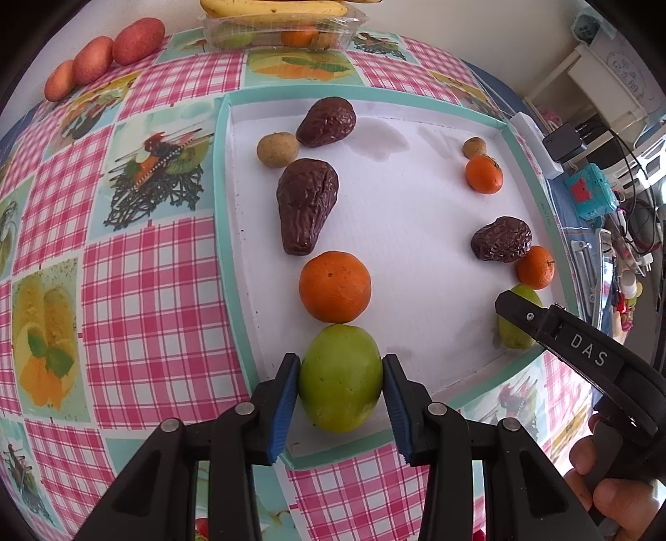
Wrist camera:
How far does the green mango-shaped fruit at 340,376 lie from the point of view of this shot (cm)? 10.1 cm.
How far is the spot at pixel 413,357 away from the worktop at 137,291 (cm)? 17.3 cm.
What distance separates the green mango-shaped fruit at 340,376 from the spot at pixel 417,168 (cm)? 16.5 cm.
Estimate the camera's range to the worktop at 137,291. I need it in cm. 11.8 cm.
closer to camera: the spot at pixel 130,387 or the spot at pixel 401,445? The spot at pixel 401,445.
